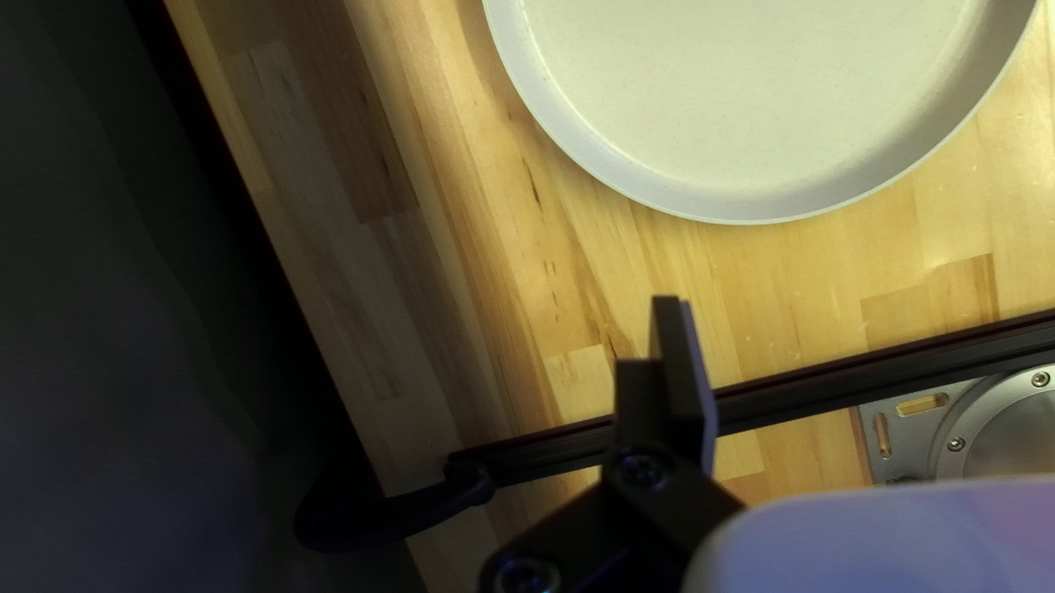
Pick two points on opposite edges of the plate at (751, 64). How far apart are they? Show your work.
Real size ≈ 22.4 cm
Opposite edges: (509, 74), (999, 74)
Size in pixels = 999 - 509 = 490 px
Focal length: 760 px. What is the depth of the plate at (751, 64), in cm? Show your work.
Distance from the camera = focal length * real size / size in pixels = 760 * 22.4 / 490 = 34.7 cm
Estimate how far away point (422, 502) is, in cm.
43.8
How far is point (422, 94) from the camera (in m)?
0.374
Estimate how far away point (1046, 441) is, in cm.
36.9
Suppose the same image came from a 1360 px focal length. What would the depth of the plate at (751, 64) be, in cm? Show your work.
Distance from the camera = focal length * real size / size in pixels = 1360 * 22.4 / 490 = 62.2 cm
